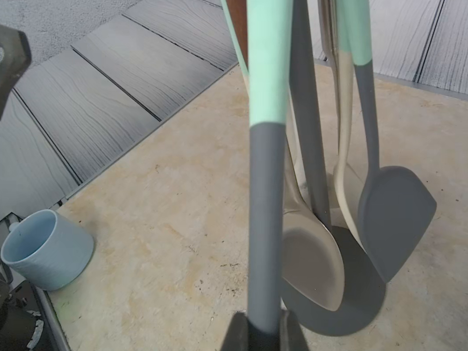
Measured from the camera, the pale blue cup seen at (48,248) is 44.9 cm away.
The real-world width of the pale blue cup seen at (48,248) is close to 12.9 cm.
